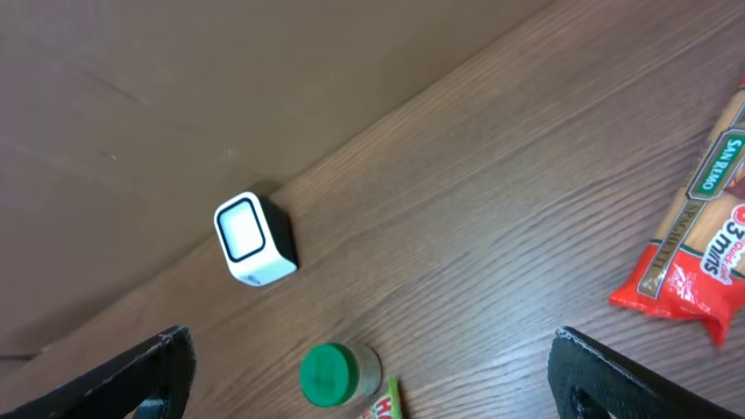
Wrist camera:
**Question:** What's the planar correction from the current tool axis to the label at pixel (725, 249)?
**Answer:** right: 304 mm and down: 95 mm

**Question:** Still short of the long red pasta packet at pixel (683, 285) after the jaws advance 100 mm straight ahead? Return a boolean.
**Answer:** true

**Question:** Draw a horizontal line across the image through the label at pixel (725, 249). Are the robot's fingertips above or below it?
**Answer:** below

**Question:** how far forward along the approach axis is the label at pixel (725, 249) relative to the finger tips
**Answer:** 207 mm

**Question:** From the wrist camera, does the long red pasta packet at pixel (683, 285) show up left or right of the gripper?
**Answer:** right

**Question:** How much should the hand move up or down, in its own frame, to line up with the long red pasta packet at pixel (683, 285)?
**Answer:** down: 126 mm

